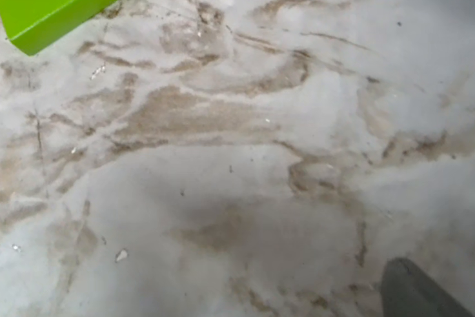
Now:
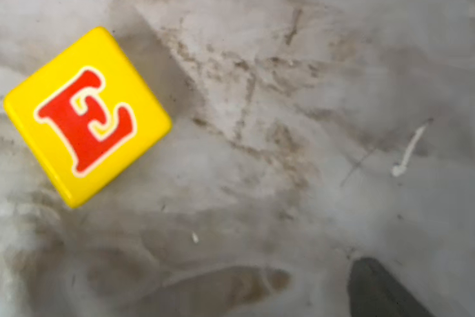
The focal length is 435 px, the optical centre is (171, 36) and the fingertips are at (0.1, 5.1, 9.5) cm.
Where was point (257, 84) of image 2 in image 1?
out of view
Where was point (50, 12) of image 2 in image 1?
[125, 289]
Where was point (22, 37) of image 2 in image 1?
out of view
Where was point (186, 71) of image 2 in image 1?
out of view
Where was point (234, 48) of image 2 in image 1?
[307, 284]
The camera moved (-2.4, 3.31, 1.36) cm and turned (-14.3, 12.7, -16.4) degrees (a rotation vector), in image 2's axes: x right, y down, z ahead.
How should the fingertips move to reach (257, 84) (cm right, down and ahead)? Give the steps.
In image 1: out of view, so can't triangulate
Depth by eye: about 12.3 cm
Right of the camera = (x - centre x) * depth / focal length = (257 - 171) * 12.3 / 435 = 2.4 cm
Down from the camera = (y - centre y) * depth / focal length = (84 - 36) * 12.3 / 435 = 1.4 cm
From the fingertips = (right, down, depth) - fingertips = (2.4, 1.4, 12.3) - (0.1, 5.1, 9.5) = (2.3, -3.7, 2.8) cm
Between the fingers? no
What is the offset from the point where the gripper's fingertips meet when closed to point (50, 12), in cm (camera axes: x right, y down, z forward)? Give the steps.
In image 1: (125, 289)
Lens distortion: small, but non-square pixels can throw off triangulation
Depth by eye: about 12.2 cm
Right of the camera = (x - centre x) * depth / focal length = (50 - 171) * 12.2 / 435 = -3.4 cm
Down from the camera = (y - centre y) * depth / focal length = (12 - 36) * 12.2 / 435 = -0.7 cm
From the fingertips = (right, down, depth) - fingertips = (-3.4, -0.7, 12.2) - (0.1, 5.1, 9.5) = (-3.5, -5.8, 2.7) cm
Between the fingers? no
